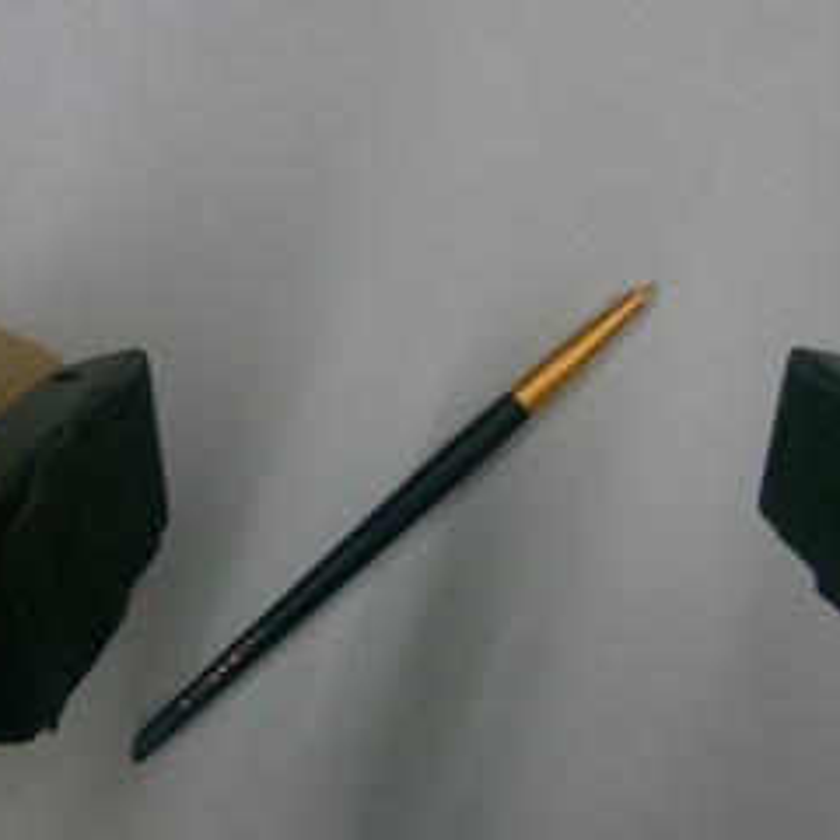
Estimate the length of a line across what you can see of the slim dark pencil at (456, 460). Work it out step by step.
True size ≈ 15.2 cm
Edges: (134, 747), (652, 286)
Size in pixels = √((652 − 134)² + (747 − 286)²) = 693 px
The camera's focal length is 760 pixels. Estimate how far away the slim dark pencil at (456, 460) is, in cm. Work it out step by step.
Distance from the camera = focal length × true size ÷ size in pixels = 760 × 15.2 ÷ 693 = 16.7 cm
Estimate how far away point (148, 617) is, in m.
0.166
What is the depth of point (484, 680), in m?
0.164
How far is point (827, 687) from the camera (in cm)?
16.2
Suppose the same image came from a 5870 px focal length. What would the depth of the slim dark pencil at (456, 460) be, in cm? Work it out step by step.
Distance from the camera = focal length × true size ÷ size in pixels = 5870 × 15.2 ÷ 693 = 128.8 cm
